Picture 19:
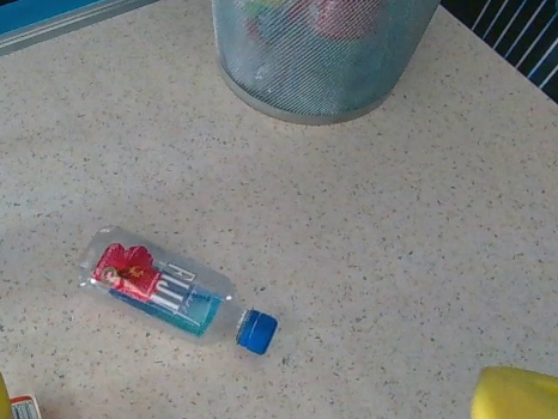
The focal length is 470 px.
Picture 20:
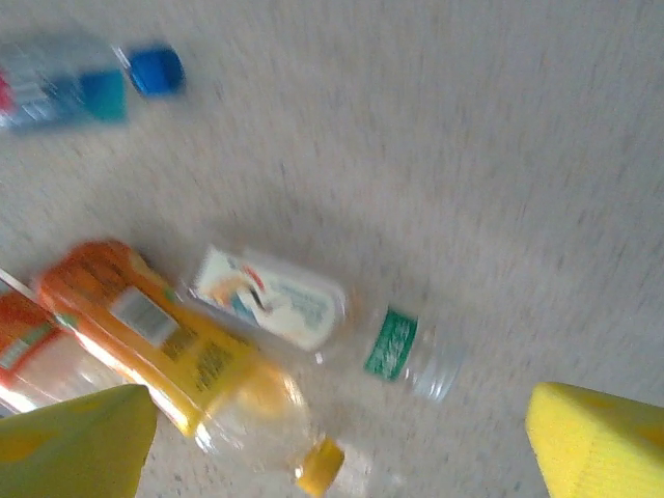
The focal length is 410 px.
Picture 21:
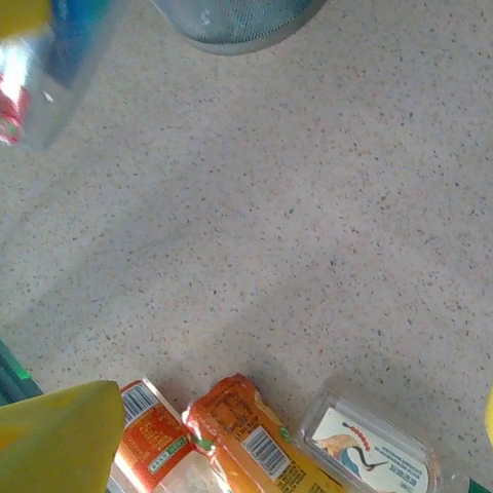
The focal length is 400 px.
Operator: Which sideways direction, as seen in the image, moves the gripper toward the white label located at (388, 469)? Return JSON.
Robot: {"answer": "right"}
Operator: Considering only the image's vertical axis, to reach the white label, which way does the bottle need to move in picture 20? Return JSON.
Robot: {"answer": "down"}
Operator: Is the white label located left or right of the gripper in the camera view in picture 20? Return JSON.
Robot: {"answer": "left"}
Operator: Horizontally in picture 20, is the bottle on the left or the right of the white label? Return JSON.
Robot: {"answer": "left"}
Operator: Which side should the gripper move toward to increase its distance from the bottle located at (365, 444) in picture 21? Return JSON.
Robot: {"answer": "left"}
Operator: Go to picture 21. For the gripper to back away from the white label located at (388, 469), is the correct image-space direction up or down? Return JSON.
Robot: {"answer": "up"}
